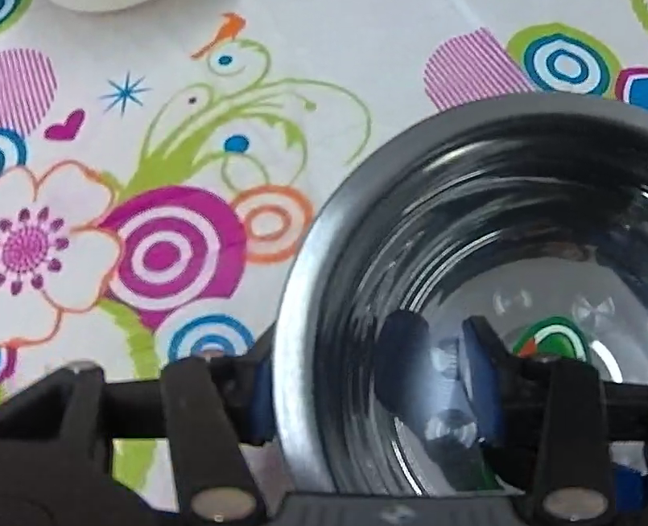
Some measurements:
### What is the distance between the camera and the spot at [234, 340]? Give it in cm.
About 18.1 cm from the camera.

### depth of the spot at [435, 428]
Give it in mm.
Depth: 151 mm.

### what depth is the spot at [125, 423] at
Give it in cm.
The camera is 9.6 cm from the spot at [125, 423].

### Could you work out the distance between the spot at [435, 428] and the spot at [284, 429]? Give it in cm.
My estimate is 5.4 cm.

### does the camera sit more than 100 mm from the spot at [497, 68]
Yep

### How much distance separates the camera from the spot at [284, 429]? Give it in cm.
Roughly 11.3 cm.

